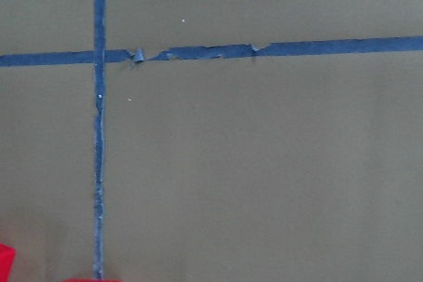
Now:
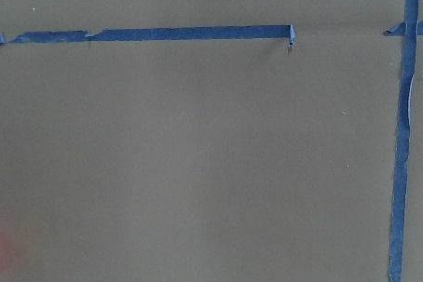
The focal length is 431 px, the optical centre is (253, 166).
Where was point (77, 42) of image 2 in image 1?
[238, 58]
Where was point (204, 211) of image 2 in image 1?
[401, 257]
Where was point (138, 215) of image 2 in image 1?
[313, 263]
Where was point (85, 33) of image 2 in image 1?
[248, 48]
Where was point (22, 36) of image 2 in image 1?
[167, 53]
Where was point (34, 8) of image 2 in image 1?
[182, 20]
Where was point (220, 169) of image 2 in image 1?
[422, 205]
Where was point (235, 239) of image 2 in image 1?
out of view
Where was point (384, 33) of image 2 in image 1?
out of view
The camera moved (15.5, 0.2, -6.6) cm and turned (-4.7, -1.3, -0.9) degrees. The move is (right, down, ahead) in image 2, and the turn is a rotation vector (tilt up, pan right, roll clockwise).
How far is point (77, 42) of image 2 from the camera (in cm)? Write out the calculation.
In image 1: (238, 58)
Lens distortion: small
With the camera's turn undone = (238, 58) rotated by (4.7, 1.3, 0.9) degrees = (250, 19)
Parallax in x = 250 - 77 = 173 px
Pixels from centre = 250 - 253 = -3 px
Depth = (focal length * move right - pixels from centre * move ahead) / parallax = (431 * 15.5 - (-3) * (-6.6)) / 173 = (6680.5 - 19.8) / 173 = 6660.7 / 173 = 38.5 cm
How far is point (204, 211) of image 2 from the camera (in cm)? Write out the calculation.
In image 1: (401, 257)
Lens distortion: small
With the camera's turn undone = (401, 257) rotated by (4.7, 1.3, 0.9) degrees = (409, 224)
Parallax in x = 409 - 204 = 205 px
Pixels from centre = 409 - 253 = 156 px
Depth = (focal length * move right - pixels from centre * move ahead) / parallax = (431 * 15.5 - 156 * (-6.6)) / 205 = (6680.5 - (-1029.6)) / 205 = 7710.1 / 205 = 37.6 cm
